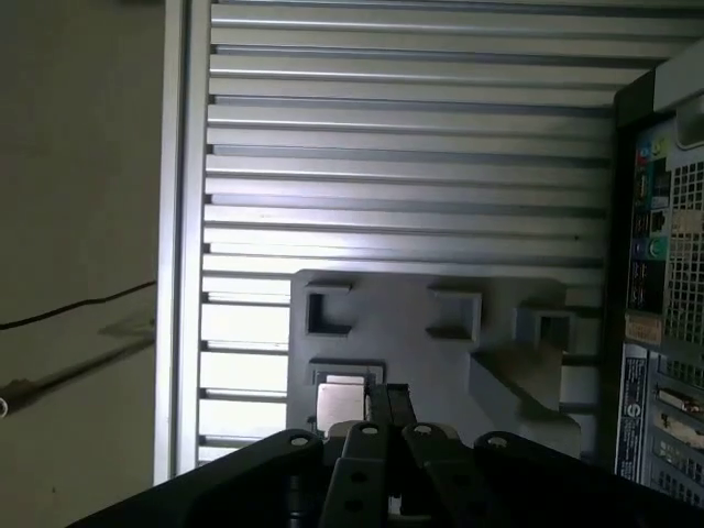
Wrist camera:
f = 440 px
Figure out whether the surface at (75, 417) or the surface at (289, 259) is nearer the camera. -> The surface at (289, 259).
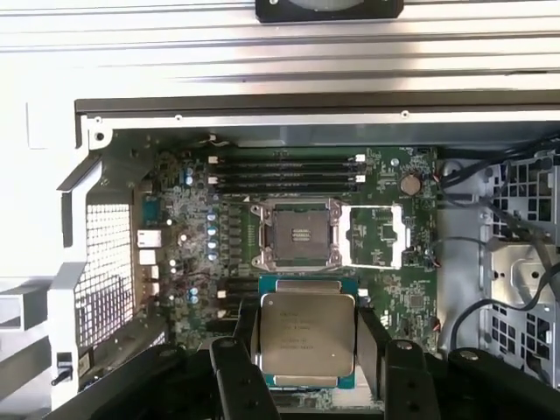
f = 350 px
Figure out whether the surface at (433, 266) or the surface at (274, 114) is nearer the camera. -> The surface at (274, 114).
